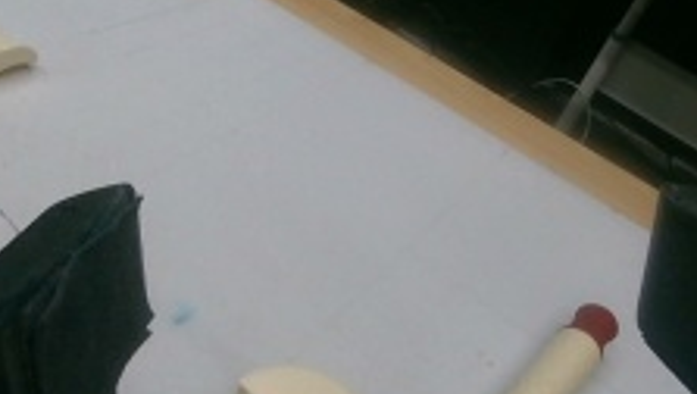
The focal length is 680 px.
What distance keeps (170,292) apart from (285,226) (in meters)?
0.073

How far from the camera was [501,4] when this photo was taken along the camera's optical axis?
6.189 ft

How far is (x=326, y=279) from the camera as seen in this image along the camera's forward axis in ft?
1.056

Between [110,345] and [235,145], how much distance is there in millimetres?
298

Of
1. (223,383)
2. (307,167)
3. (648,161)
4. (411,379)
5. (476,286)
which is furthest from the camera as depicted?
(648,161)

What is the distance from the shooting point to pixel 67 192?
31.4 cm

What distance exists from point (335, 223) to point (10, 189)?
0.156 m

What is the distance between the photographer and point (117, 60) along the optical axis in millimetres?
406

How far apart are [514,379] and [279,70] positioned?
0.252 meters

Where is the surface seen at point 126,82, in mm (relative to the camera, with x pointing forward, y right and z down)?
(393, -129, -66)

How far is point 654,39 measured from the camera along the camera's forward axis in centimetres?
158.8

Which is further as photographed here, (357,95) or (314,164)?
(357,95)

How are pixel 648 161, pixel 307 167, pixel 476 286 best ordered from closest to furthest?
pixel 476 286 < pixel 307 167 < pixel 648 161

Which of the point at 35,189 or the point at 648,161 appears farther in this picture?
the point at 648,161

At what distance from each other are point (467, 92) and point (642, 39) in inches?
49.03

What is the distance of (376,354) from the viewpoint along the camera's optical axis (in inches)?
11.71

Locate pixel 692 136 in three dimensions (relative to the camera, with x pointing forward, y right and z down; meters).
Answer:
(1.628, 0.820, -0.145)

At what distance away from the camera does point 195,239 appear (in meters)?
0.316

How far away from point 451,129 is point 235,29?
0.546 ft

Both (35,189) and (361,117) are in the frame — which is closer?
(35,189)

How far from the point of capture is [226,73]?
0.433m

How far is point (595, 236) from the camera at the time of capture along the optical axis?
0.417 m

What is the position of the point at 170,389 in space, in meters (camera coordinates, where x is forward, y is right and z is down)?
(0.255, -0.067, 0.073)
